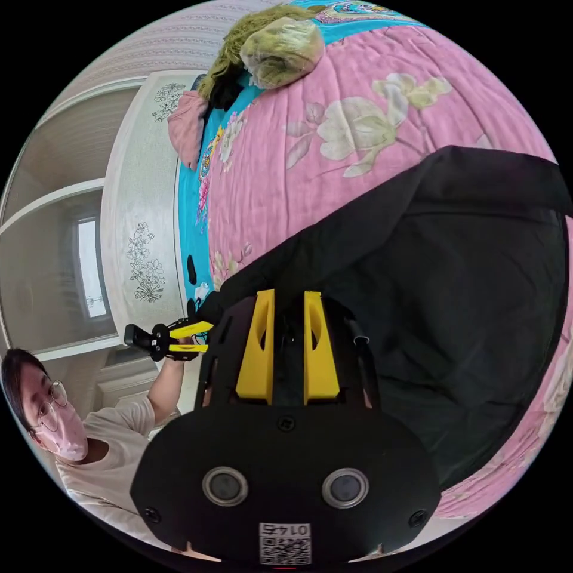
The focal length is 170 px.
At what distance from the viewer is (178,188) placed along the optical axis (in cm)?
78.5

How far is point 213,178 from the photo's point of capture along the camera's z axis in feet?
1.390

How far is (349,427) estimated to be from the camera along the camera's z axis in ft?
0.134

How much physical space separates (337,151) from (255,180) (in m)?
0.172

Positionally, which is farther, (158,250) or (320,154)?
(158,250)

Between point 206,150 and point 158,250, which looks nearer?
point 206,150

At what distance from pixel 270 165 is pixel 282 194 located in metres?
0.068

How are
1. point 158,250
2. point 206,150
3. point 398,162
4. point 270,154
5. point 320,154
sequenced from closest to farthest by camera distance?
point 398,162, point 320,154, point 270,154, point 206,150, point 158,250

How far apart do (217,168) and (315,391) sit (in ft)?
1.873

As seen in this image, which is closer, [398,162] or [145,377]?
[398,162]

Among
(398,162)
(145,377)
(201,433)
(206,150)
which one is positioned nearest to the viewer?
(201,433)

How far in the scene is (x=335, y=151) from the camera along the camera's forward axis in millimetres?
143

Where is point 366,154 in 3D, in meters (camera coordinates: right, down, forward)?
(0.081, -0.137, 0.121)

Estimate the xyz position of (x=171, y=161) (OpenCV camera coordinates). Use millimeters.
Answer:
(-704, -810, 701)

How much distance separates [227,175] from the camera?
0.345 metres

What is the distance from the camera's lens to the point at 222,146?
363 millimetres

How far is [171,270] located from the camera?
0.887m

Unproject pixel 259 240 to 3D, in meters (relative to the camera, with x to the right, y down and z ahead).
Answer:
(-0.043, -0.090, 0.284)

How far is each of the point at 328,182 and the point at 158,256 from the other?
104.6 centimetres

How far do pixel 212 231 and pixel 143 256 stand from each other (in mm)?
672

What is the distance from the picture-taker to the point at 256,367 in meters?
0.068

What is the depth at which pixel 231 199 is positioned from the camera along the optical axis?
343 mm

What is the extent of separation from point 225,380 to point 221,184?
477 millimetres
